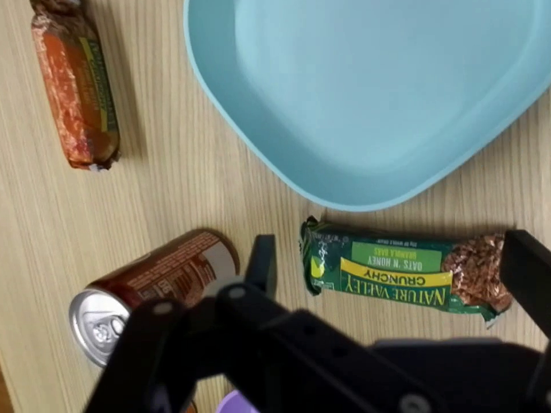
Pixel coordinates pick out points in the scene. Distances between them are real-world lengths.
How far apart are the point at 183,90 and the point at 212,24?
0.190 ft

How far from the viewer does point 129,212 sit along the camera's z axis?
359 mm

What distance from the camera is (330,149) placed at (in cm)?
26.4

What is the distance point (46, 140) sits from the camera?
0.378 meters

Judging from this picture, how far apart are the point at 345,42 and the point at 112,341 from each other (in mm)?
217

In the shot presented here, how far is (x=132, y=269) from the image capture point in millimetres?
261

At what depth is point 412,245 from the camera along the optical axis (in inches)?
9.44

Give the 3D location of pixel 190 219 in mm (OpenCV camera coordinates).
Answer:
(-65, 10, 333)

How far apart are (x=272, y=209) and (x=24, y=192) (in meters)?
0.257

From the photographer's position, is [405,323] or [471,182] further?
[405,323]

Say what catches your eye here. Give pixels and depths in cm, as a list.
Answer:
- green granola bar (392, 269): 24.5 cm

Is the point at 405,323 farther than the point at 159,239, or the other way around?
the point at 159,239

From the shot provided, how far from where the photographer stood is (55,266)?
0.421 metres

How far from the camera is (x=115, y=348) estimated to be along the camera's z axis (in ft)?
0.312

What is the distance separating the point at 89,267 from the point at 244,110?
23.3 centimetres

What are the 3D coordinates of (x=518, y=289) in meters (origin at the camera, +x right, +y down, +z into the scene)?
(0.083, 0.029, 0.138)

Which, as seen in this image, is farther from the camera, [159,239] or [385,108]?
[159,239]

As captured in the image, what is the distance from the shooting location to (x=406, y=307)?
273 millimetres
